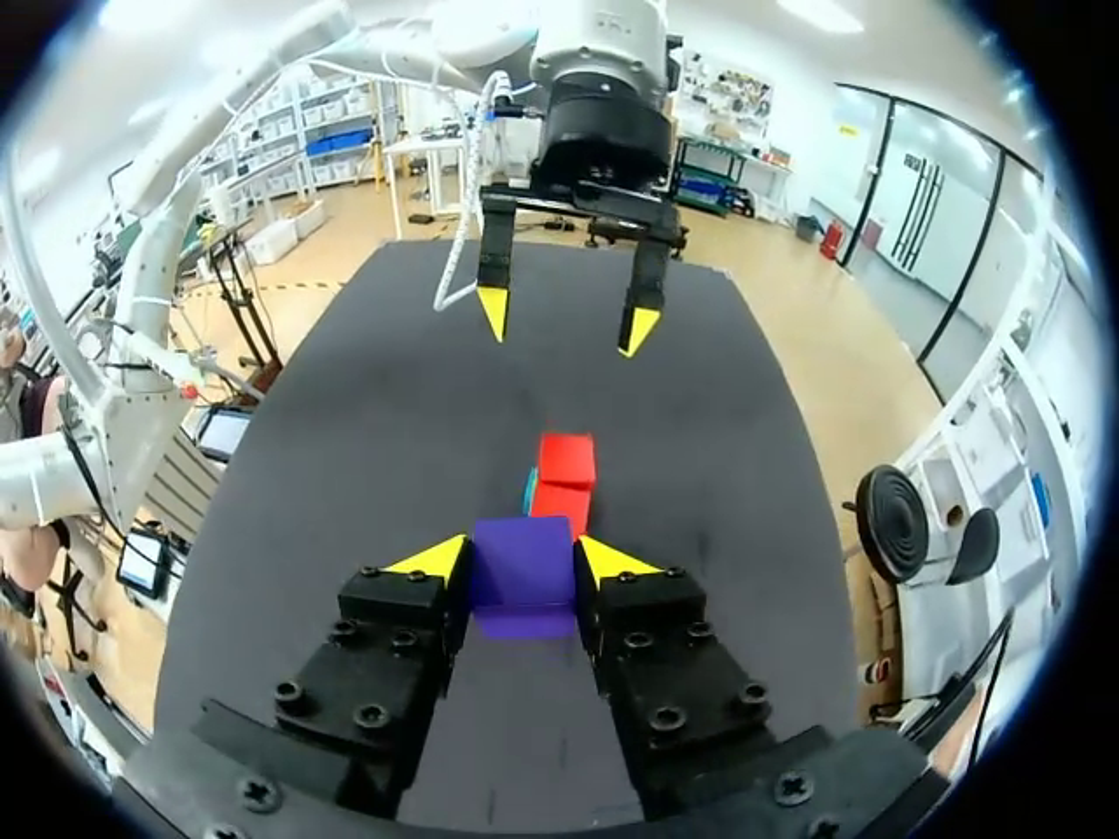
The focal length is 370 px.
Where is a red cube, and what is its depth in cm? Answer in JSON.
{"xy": [565, 464], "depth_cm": 20.3}
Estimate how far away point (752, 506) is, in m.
0.31
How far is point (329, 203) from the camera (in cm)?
311.2
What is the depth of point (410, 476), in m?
0.32
